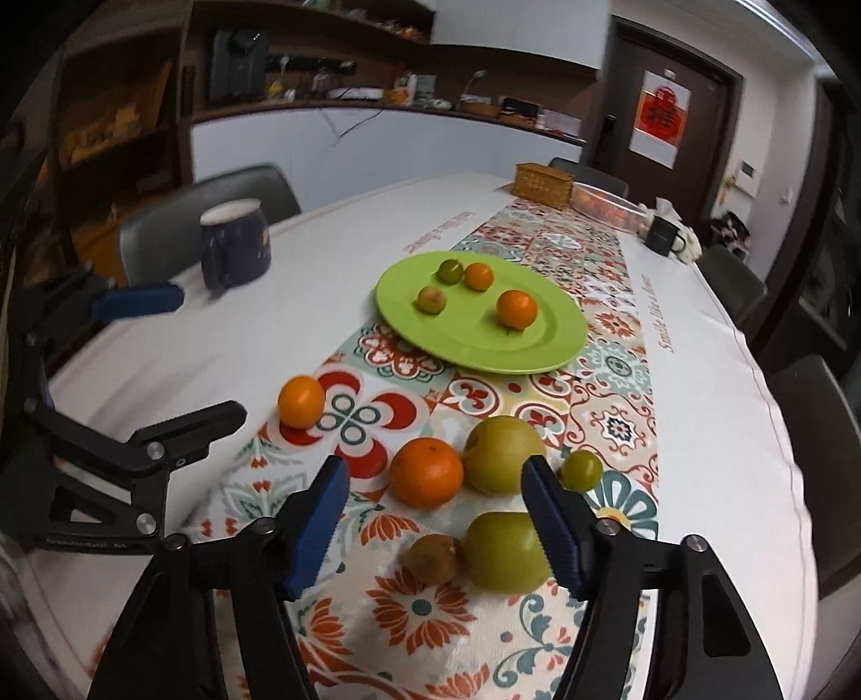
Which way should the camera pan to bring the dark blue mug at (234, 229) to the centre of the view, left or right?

Left

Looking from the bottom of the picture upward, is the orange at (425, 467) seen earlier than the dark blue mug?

Yes

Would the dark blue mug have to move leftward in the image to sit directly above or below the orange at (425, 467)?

No

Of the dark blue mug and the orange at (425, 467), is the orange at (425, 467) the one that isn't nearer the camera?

No

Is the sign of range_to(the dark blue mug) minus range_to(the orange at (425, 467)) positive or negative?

Positive

